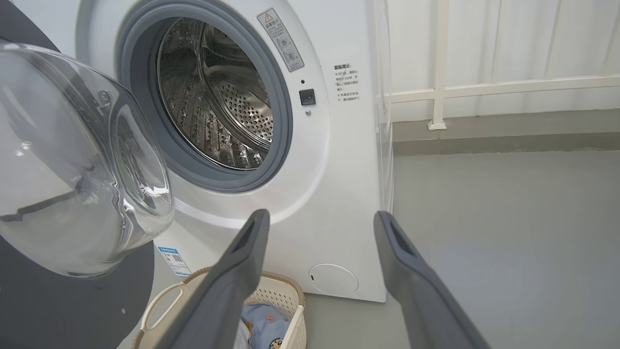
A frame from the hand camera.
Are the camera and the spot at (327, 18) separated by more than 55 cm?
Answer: Nope
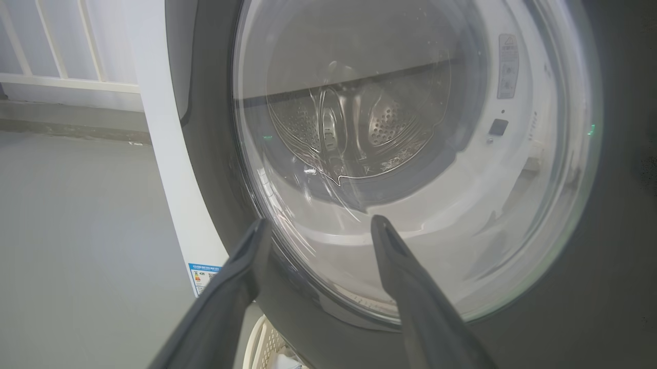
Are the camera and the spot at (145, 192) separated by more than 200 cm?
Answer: Nope
